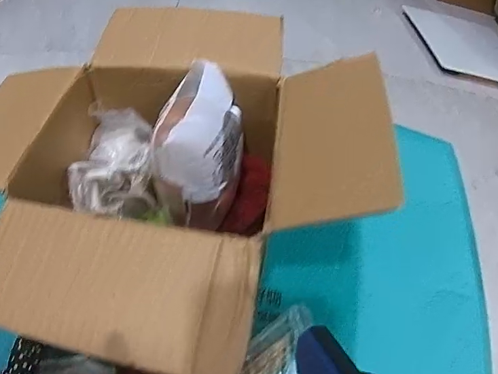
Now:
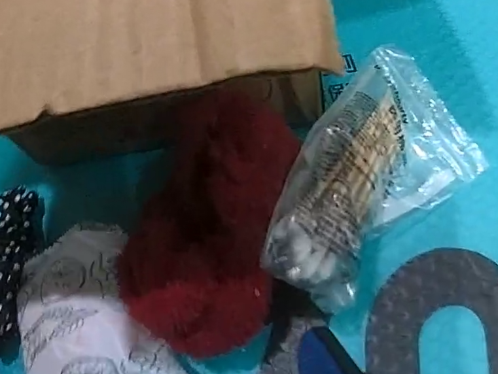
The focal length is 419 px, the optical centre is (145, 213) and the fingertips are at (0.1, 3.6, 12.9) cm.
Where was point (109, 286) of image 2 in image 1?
out of view
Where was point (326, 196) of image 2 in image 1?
out of view
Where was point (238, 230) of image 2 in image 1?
out of view
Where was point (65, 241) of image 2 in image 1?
[78, 363]
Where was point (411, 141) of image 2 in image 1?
[289, 367]
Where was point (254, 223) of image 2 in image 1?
out of view
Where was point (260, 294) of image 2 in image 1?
out of view
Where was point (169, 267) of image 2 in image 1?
out of view
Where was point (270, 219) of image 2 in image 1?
out of view
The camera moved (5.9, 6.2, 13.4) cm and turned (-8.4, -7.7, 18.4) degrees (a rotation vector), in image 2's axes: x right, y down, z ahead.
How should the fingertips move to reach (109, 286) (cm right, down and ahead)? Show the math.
Same point in image 1: out of view, so can't triangulate
Depth by eye ≈ 17.0 cm
Right of the camera = (x − centre x) × depth ÷ focal length = (109 − 145) × 17.0 ÷ 419 = -1.5 cm
Down from the camera = (y − centre y) × depth ÷ focal length = (286 − 213) × 17.0 ÷ 419 = 3.0 cm
Offset = (right, down, depth) − fingertips = (-1.5, 3.0, 17.0) − (0.1, 3.6, 12.9) = (-1.6, -0.6, 4.1) cm
Would the fingertips close on that exact spot? no
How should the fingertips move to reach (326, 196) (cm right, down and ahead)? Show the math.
Same point in image 1: out of view, so can't triangulate
Depth by eye ≈ 14.6 cm
Right of the camera ≈ 6.7 cm
Down from the camera ≈ -0.7 cm
Offset = (right, down, depth) − fingertips = (6.7, -0.7, 14.6) − (0.1, 3.6, 12.9) = (6.6, -4.3, 1.7) cm
Would the fingertips close on that exact spot? no
